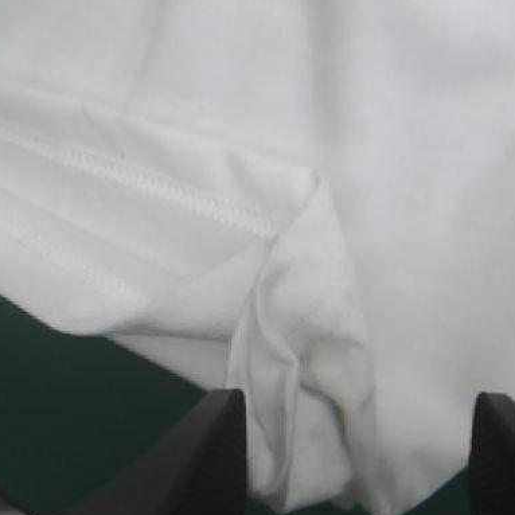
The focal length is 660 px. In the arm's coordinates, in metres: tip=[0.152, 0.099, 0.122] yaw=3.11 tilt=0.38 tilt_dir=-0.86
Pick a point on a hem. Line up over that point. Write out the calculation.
Hem: pixel (312, 404)
Spot straight below the gripper: (399, 382)
Error right in the image ~ -0.020 m
Error up in the image ~ -0.006 m
Image right, in the arm's axes = (cos(yaw), sin(yaw)) = (cos(3.11), sin(3.11)) = (-1.000, 0.032)
Image up, in the arm's axes = (-sin(yaw), cos(yaw)) = (-0.032, -1.000)
Move = error right * image right + error up * image up = -0.020 * (-1.000, 0.032) + (-0.006) * (-0.032, -1.000) = (0.020, 0.005) m
Goal = tip + move = (0.152, 0.099) + (0.020, 0.005) = (0.172, 0.104) m
Length of the move = sqrt(0.020**2 + 0.005**2) = 0.021 m
Already lined up (within 0.02 m)? 0.021 >= 0.02, so no
